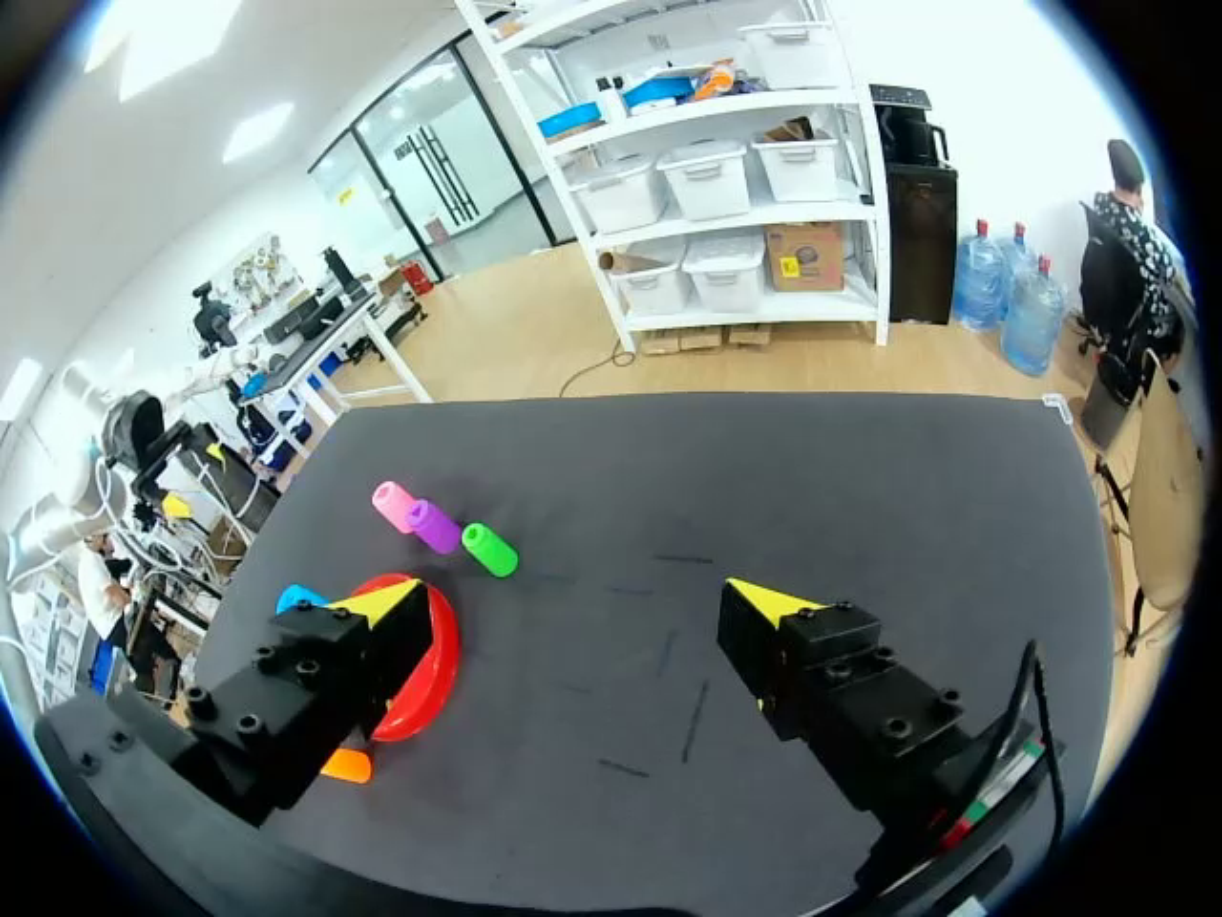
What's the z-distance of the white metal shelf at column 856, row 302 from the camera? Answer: 119.2 centimetres
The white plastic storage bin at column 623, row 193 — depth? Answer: 117.1 centimetres
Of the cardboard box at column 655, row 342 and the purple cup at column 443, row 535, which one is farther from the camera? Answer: The cardboard box
